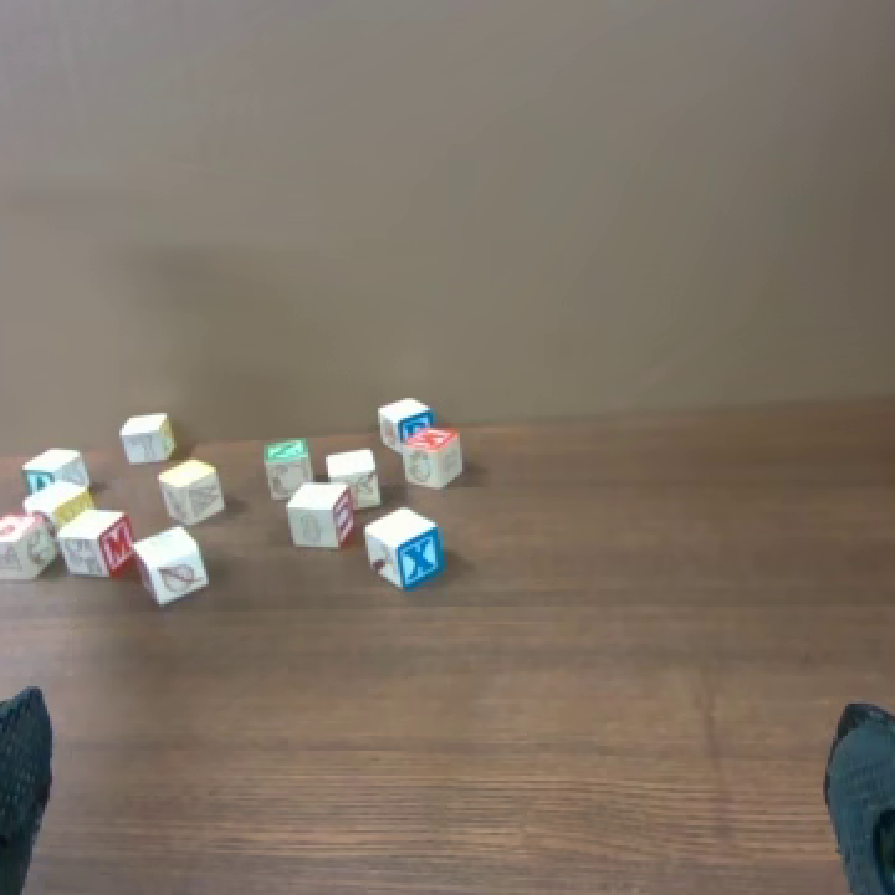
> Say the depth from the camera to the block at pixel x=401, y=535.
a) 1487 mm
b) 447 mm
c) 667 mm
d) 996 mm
b
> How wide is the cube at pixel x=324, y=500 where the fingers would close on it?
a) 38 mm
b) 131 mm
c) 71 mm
a
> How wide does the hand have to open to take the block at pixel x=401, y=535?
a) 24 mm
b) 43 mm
b
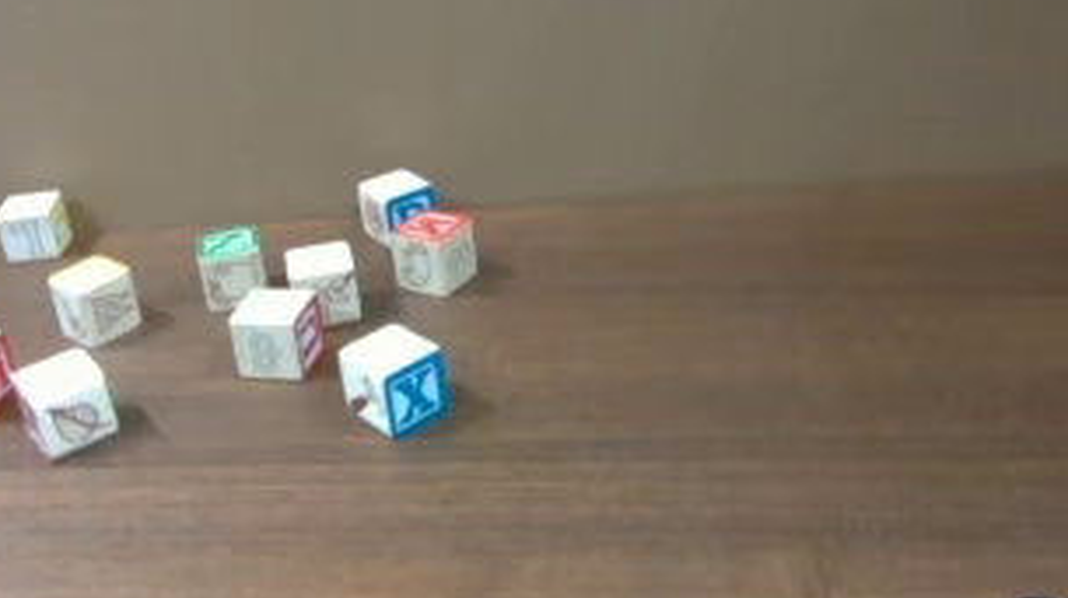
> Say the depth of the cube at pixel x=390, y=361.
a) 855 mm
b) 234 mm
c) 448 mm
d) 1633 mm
c
